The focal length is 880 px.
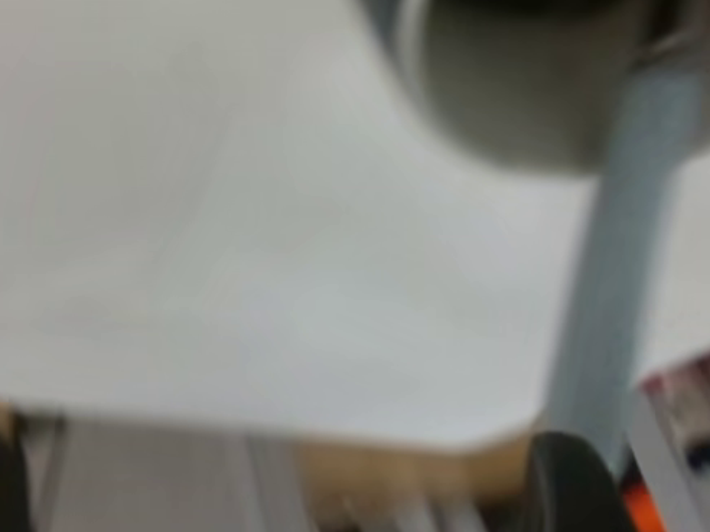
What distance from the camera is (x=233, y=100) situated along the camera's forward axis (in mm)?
244

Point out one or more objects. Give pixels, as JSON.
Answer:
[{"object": "pale blue handle", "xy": [619, 273]}, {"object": "cup", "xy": [520, 101]}]

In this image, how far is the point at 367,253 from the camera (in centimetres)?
34.1

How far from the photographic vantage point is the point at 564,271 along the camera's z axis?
1.335 feet

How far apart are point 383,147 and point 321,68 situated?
0.046 meters

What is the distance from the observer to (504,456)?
4.381 meters

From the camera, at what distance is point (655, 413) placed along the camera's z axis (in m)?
1.399

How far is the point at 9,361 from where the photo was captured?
34.0 cm

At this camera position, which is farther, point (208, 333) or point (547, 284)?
point (547, 284)

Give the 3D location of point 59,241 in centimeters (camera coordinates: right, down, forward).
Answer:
(-9.3, -0.8, 28.0)

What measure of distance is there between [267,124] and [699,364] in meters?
1.238

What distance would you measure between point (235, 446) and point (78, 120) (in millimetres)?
1714

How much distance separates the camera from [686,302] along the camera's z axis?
0.490m

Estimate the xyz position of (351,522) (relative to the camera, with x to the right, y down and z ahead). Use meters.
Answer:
(-0.019, 1.345, 4.580)

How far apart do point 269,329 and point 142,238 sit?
10.0cm

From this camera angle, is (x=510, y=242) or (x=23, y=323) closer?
(x=23, y=323)

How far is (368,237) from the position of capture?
1.081 ft

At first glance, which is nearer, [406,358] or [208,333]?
[208,333]
